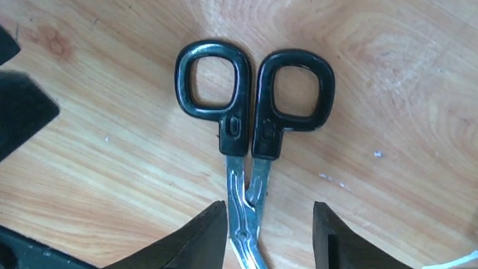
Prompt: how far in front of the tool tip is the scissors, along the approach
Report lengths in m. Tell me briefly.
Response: The gripper's remaining advance to be level with the scissors is 0.028 m.

